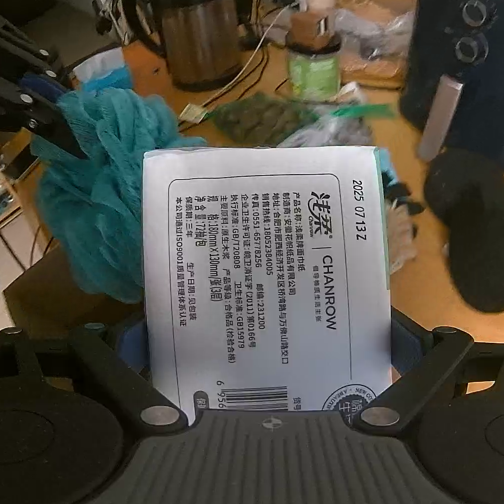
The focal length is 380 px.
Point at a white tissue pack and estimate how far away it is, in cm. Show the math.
Location: (267, 262)
Opposite edges: (144, 286), (388, 280)
Size in the image = sqrt((388 - 144)**2 + (286 - 280)**2) = 244 px
Real size ~ 7.9 cm
Depth = focal length * real size / size in the image = 380 * 7.9 / 244 = 12.3 cm
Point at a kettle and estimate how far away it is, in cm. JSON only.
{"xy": [196, 21], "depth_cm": 60.2}
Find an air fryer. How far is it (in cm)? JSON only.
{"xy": [492, 56], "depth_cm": 38.9}
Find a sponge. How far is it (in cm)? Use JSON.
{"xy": [101, 191], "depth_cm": 16.9}
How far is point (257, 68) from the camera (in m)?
0.744
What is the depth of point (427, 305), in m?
0.403
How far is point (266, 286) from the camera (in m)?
0.114
